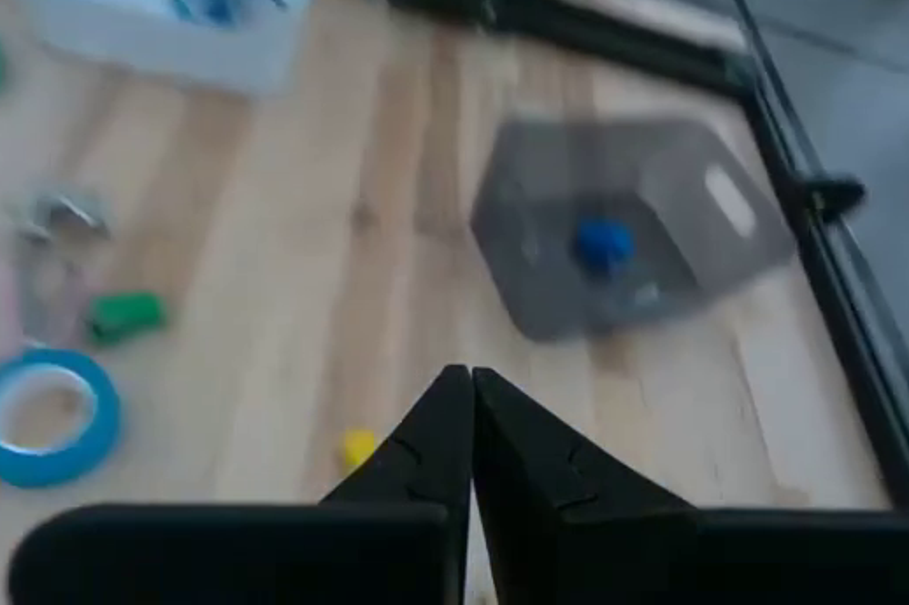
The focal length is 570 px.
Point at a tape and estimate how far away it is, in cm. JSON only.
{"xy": [42, 369], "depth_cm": 27.1}
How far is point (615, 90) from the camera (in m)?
0.582
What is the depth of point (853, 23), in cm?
329.9
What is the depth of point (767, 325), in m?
0.455
